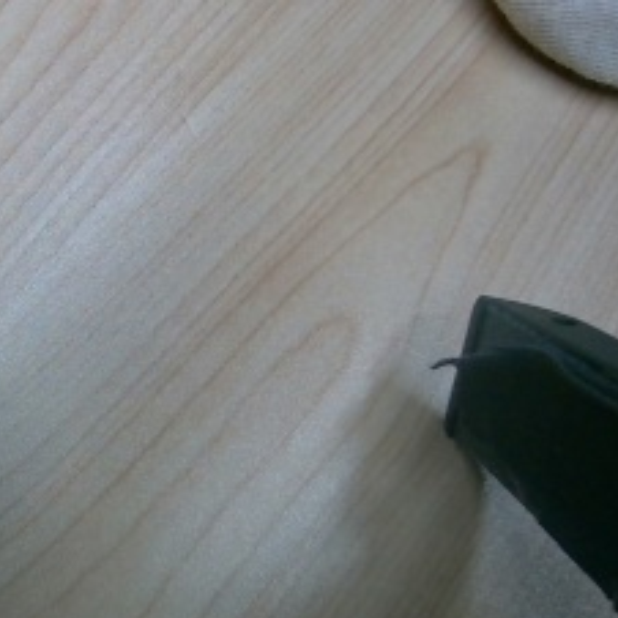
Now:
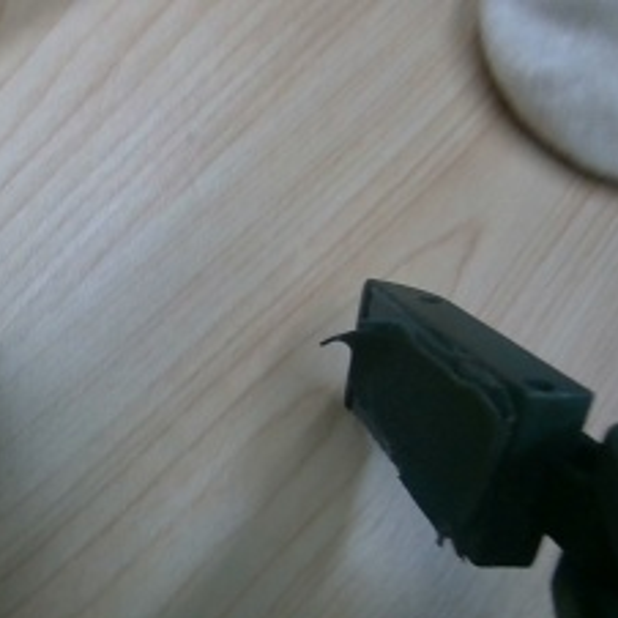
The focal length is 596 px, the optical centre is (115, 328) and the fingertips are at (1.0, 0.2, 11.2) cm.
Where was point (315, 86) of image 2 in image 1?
[305, 15]
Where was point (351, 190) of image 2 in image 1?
[349, 118]
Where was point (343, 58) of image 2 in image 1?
out of view
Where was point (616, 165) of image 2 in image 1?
out of view
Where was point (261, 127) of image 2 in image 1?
[251, 60]
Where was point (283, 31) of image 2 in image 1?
out of view
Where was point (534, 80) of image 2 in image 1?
out of view
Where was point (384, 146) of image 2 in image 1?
[380, 72]
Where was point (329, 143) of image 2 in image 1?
[323, 72]
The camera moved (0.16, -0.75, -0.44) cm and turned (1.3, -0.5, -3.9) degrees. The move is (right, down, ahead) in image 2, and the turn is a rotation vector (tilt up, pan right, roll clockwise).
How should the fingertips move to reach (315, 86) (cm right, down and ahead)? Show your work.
Match in image 1: (305, 15)
Lens distortion: small
With the camera's turn undone = (305, 15) rotated by (-1.3, 0.5, 3.9) degrees = (329, 45)
Shift in y = 45 - 86 = -41 px
Pixels from centre = 45 - 328 = -283 px
Depth = (focal length * move down - pixels from centre * move ahead) / shift = (596 * (-0.75) - (-283) * (-0.44)) / (-41) = (-447 - 124.52) / (-41) = -571.52 / (-41) = 13.9 cm
Right of the camera = (x - centre x) * depth / focal length = (315 - 115) * 13.9 / 596 = 4.7 cm
Down from the camera = (y - centre y) * depth / focal length = (86 - 328) * 13.9 / 596 = -5.6 cm
From the fingertips = (right, down, depth) - fingertips = (4.7, -5.6, 13.9) - (1.0, 0.2, 11.2) = (3.7, -5.8, 2.7) cm
If I closed now, would that point be between the fingertips? no
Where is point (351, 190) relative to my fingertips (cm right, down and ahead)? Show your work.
Match in image 1: (349, 118)
Lens distortion: small
With the camera's turn undone = (349, 118) rotated by (-1.3, 0.5, 3.9) degrees = (367, 149)
Shift in y = 149 - 190 = -41 px
Pixels from centre = 149 - 328 = -179 px
Depth = (focal length * move down - pixels from centre * move ahead) / shift = (596 * (-0.75) - (-179) * (-0.44)) / (-41) = (-447 - 78.76) / (-41) = -525.76 / (-41) = 12.8 cm
Right of the camera = (x - centre x) * depth / focal length = (351 - 115) * 12.8 / 596 = 5.1 cm
Down from the camera = (y - centre y) * depth / focal length = (190 - 328) * 12.8 / 596 = -3.0 cm
From the fingertips = (right, down, depth) - fingertips = (5.1, -3.0, 12.8) - (1.0, 0.2, 11.2) = (4.1, -3.2, 1.6) cm
If I closed now, would that point be between the fingertips? no
